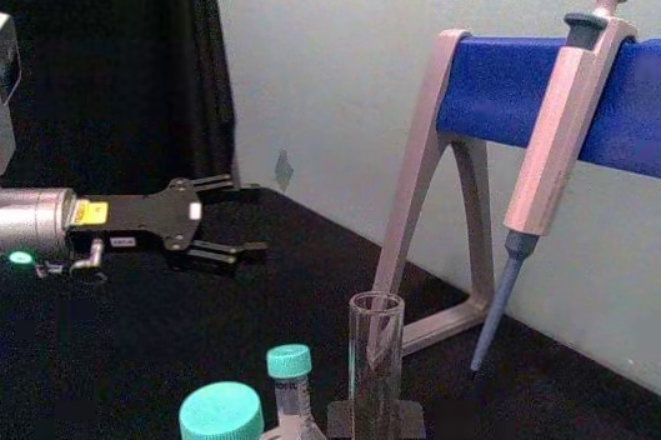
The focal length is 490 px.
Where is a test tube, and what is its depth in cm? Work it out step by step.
Position in the image: (375, 371)
Endpoints: (350, 403), (399, 403)
Size in the image = 399 − 350 = 49 px
Physical size ≈ 1.4 cm
Distance = focal length × physical size ÷ size in the image = 490 × 1.4 ÷ 49 = 14.0 cm
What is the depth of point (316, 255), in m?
0.657
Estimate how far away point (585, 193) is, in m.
0.419
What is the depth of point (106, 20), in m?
0.861
